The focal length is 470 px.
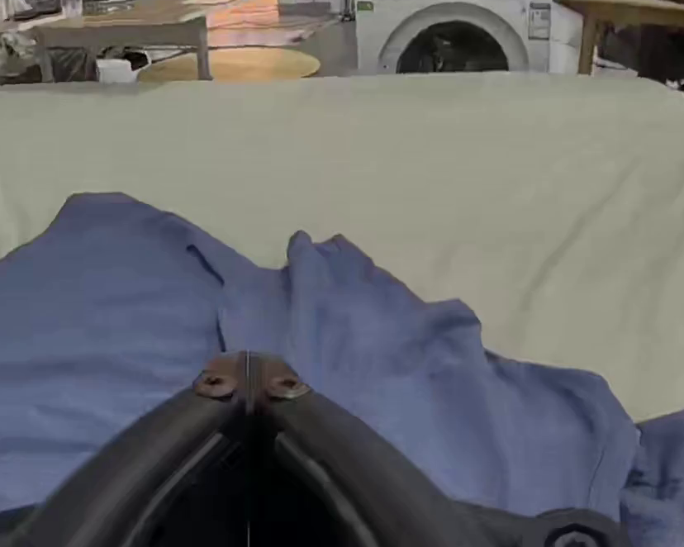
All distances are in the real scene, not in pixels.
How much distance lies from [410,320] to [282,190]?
267 mm

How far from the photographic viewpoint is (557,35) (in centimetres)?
117.5

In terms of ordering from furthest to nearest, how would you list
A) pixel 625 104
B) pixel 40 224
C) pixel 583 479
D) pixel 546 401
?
pixel 625 104 > pixel 40 224 > pixel 546 401 > pixel 583 479

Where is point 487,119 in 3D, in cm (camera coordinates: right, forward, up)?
(25.4, 74.9, 24.5)

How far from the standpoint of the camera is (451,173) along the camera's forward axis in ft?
1.93

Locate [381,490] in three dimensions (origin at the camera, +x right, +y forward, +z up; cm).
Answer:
(0.8, 7.8, -3.8)

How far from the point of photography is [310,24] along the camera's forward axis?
16.529ft

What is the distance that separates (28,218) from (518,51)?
1293 mm

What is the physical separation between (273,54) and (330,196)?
167.6 cm

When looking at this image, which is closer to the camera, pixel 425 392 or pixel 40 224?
pixel 425 392

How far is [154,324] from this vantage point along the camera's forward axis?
14.28 inches

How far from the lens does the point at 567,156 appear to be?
2.030 feet

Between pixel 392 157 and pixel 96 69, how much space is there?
68.95 inches

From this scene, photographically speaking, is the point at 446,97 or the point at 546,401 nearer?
the point at 546,401

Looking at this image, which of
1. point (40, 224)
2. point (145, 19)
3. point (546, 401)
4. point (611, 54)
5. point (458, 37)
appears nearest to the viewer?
point (546, 401)

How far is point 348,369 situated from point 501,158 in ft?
1.39

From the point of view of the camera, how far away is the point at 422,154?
640 mm

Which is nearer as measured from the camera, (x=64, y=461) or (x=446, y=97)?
(x=64, y=461)

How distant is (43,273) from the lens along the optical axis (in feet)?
1.32

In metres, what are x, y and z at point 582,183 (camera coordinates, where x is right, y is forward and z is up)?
(0.309, 0.550, 0.095)

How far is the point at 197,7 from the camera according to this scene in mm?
1104

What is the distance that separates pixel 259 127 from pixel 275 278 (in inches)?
17.01

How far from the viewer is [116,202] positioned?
50.3 cm
